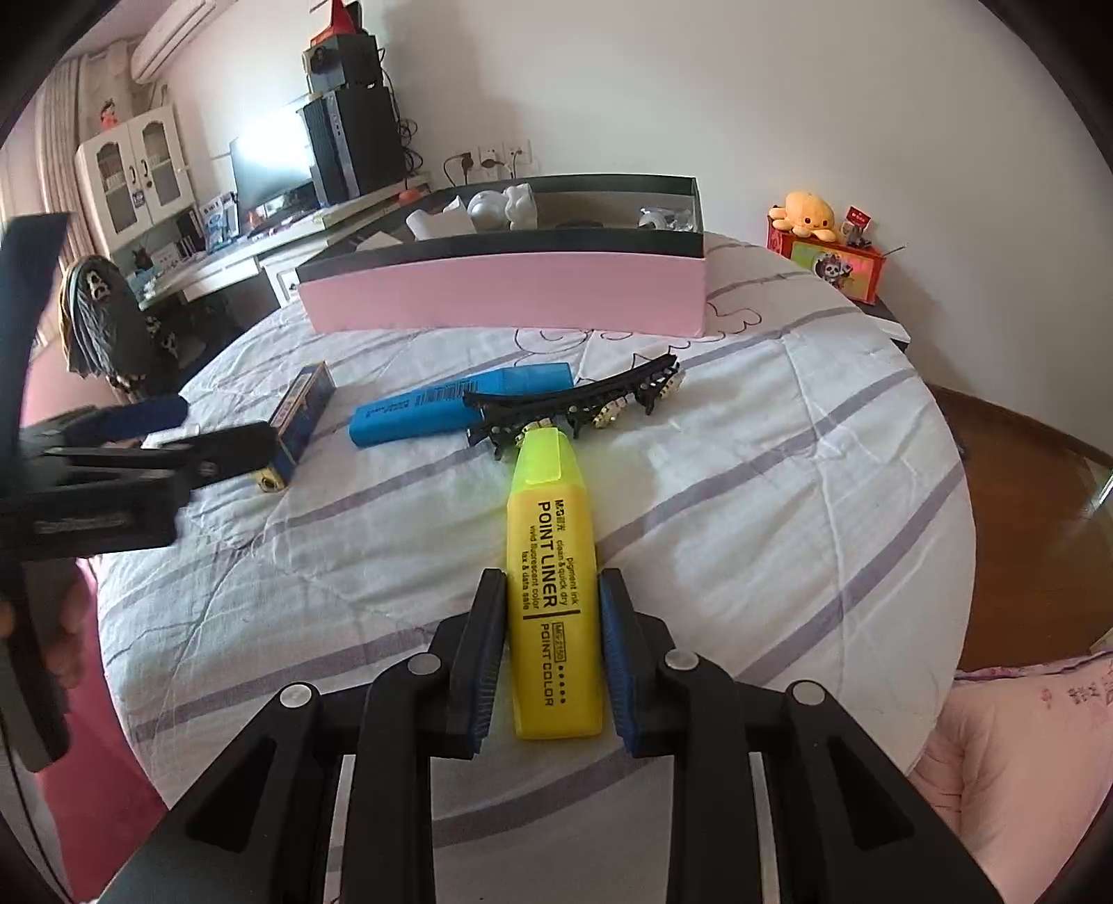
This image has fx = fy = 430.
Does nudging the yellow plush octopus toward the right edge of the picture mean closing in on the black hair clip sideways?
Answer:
No.
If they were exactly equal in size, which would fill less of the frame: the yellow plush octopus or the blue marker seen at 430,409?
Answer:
The yellow plush octopus.
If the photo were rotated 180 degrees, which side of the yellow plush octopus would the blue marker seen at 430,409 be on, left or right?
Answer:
Right.
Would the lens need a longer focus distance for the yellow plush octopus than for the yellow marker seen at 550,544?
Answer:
Yes.
